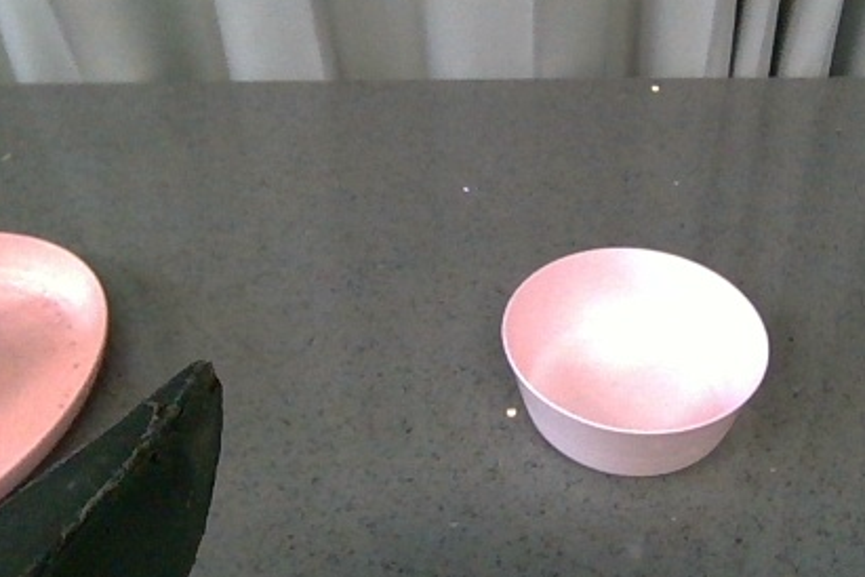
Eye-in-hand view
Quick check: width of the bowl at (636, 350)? 12.0 cm
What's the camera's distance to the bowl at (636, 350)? 43.6 cm
